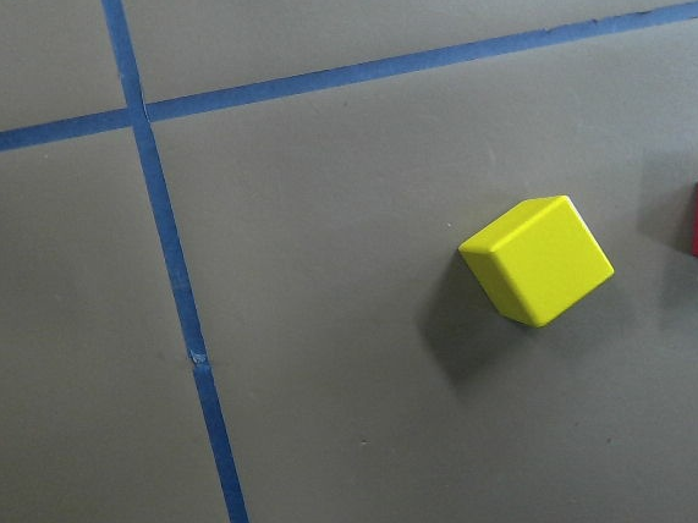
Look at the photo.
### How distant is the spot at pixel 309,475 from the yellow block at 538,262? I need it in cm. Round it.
17 cm

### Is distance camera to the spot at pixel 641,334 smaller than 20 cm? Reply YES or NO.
NO

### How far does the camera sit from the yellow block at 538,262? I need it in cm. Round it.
28 cm

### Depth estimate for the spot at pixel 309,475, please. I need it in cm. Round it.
32 cm

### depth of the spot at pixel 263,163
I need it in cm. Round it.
31 cm

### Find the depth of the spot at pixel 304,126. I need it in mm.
308 mm

